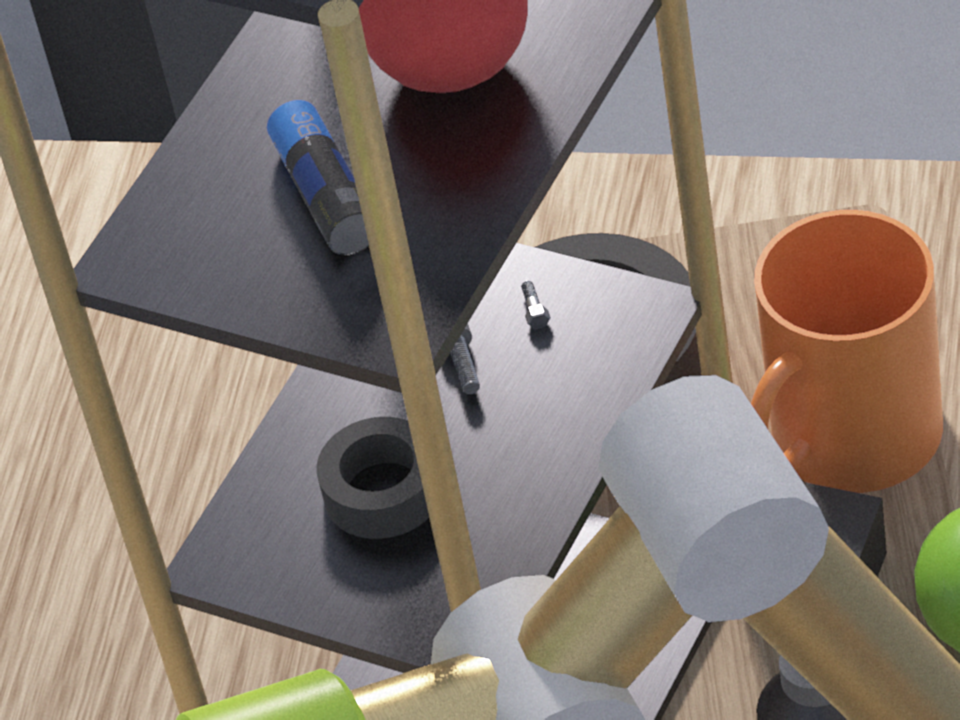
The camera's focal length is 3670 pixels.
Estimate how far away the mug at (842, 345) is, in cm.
178.3
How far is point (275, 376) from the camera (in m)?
1.88
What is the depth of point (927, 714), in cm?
135.0
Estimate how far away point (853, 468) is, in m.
1.76
